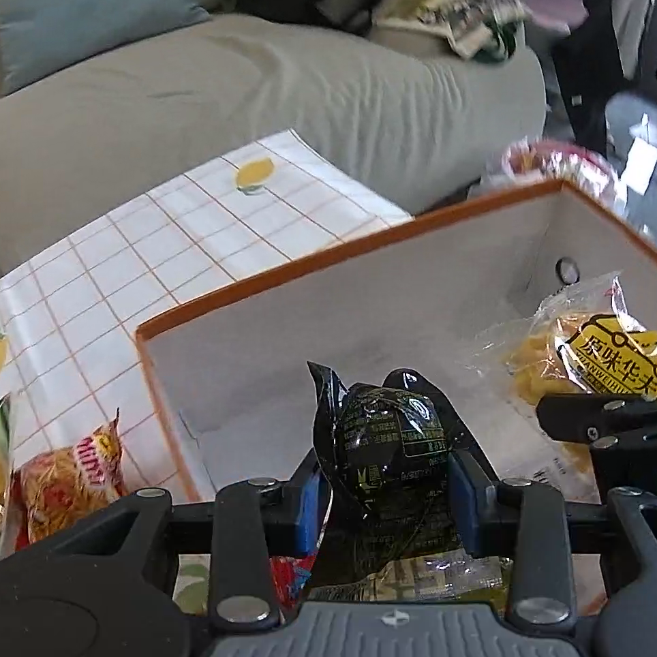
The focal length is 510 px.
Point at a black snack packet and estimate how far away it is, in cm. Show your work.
Location: (378, 440)
Edges: (382, 386), (386, 562)
Size in the image = √((386 − 382)² + (562 − 386)²) = 176 px
True size ≈ 5.0 cm
Distance from the camera = focal length × true size ÷ size in the image = 510 × 5.0 ÷ 176 = 14.5 cm
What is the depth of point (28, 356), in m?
0.335
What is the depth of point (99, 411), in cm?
31.1
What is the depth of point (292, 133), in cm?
56.4
